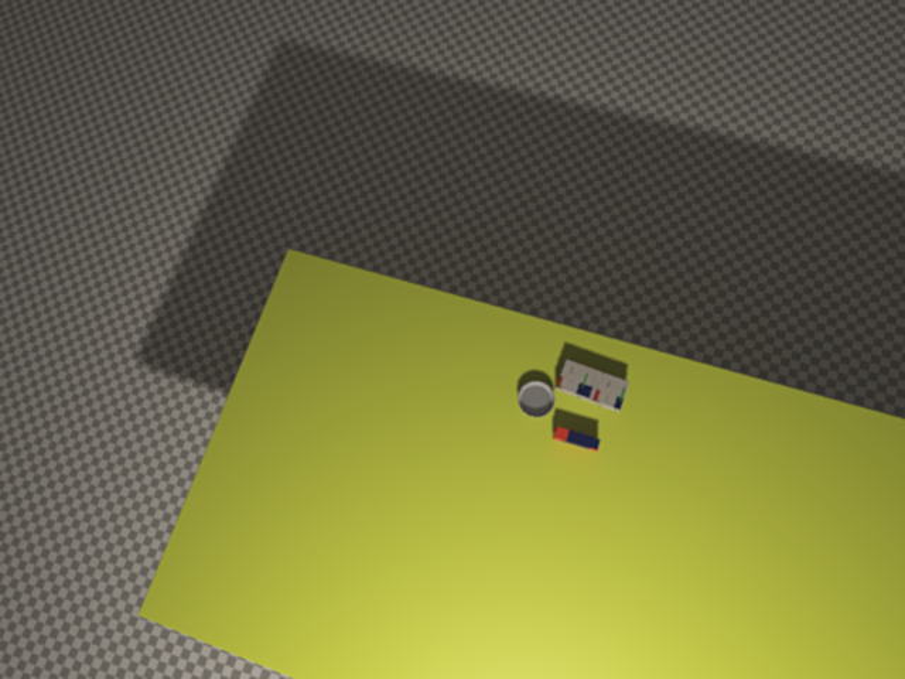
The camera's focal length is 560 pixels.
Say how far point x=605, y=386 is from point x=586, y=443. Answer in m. About 0.113 meters.
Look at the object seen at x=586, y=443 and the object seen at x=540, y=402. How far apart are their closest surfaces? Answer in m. About 0.029 meters.
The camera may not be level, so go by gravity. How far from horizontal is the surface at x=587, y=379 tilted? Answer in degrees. About 0°.
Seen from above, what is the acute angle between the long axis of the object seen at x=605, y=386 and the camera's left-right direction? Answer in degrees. About 22°.
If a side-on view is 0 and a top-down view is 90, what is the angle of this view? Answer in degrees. About 75°.
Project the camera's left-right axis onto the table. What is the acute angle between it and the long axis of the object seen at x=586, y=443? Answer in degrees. About 17°.
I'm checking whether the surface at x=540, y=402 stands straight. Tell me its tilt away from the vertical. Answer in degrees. About 89°.
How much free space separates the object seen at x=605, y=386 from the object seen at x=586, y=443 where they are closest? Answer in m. About 0.062 meters.
